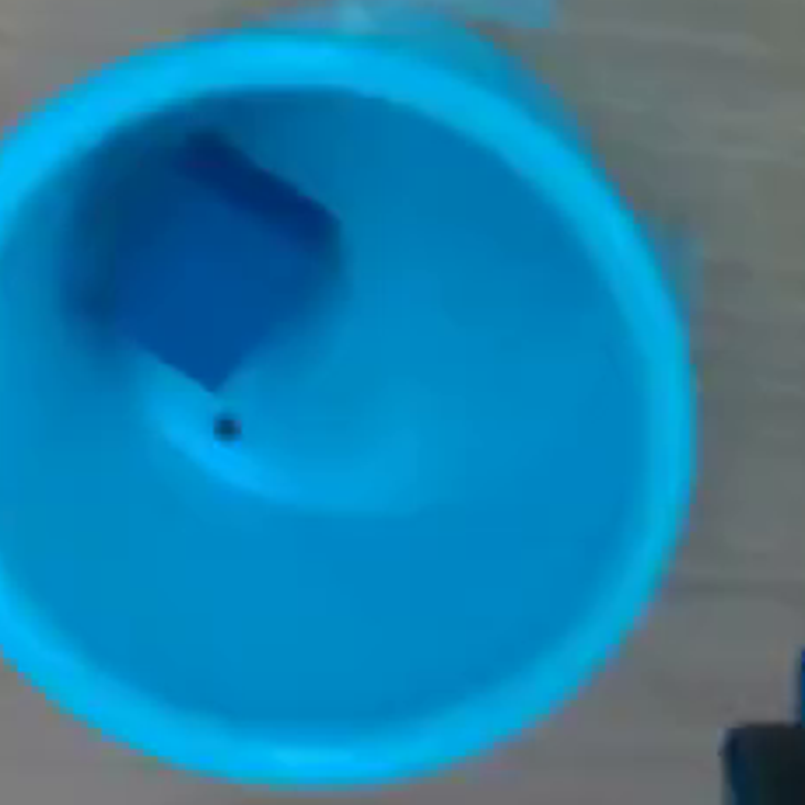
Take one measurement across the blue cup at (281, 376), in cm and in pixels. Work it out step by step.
Real span ≈ 10.0 cm
Opposite edges: (124, 61), (470, 753)
Span in the image = √((470 − 124)² + (753 − 61)²) = 774 px
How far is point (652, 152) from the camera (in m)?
0.336
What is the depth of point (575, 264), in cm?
32.7
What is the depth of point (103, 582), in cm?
29.4
